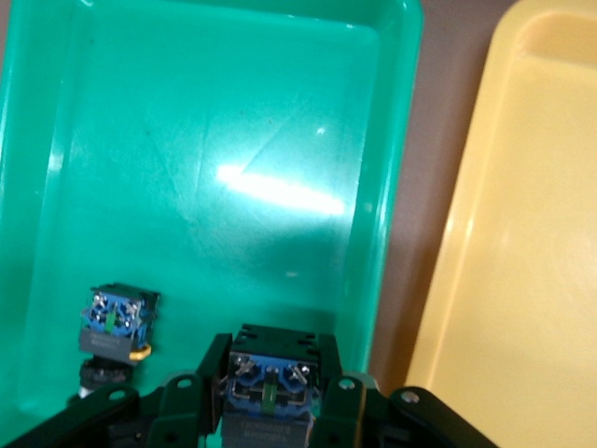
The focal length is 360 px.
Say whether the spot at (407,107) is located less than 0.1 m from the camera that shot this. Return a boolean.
false
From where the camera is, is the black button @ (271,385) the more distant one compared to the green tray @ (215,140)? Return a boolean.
false
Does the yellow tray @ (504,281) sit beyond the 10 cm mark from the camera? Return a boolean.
true
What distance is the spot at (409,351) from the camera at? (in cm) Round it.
24 cm
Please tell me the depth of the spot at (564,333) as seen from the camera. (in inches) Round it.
9 in
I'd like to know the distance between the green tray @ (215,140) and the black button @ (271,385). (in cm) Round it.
17 cm
